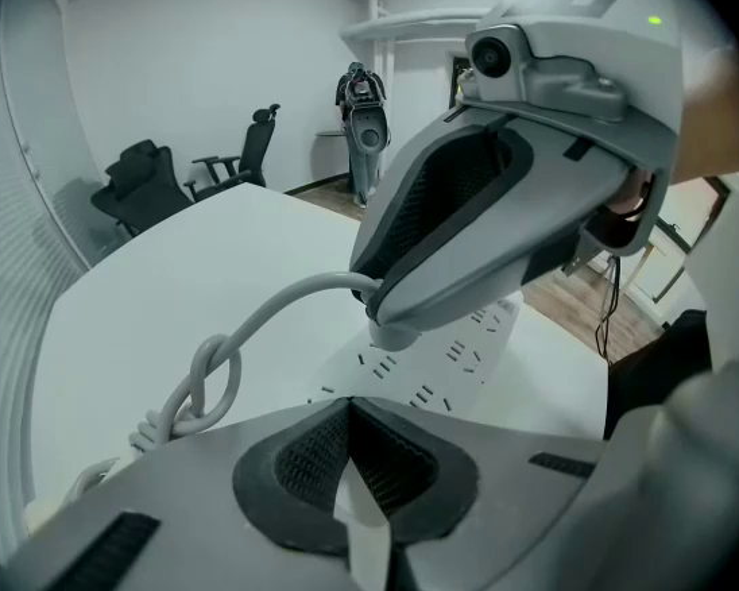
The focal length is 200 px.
How far away from the viewer does the spot at pixel <217, 271> sit? Use centimeters.
Answer: about 23.0 cm
Tell me the distance from the camera to the spot at pixel <166, 324>. Use centimeters.
Answer: about 16.6 cm
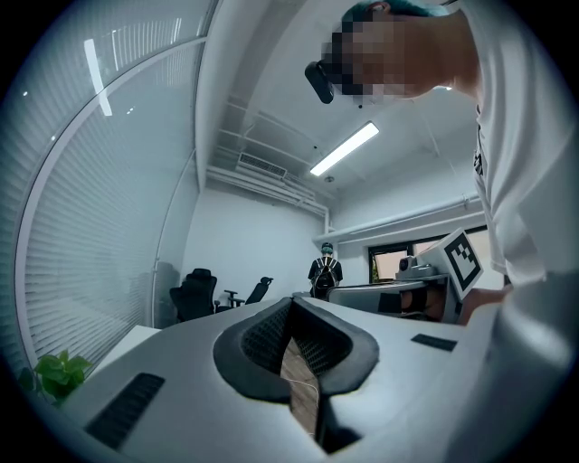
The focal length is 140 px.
How far away from the viewer does the spot at pixel <213, 199> sit? Use centimeters.
Answer: about 246.1 cm
Tell me the distance from the camera to the spot at pixel <365, 186>. Use centimeters.
Answer: about 282.9 cm
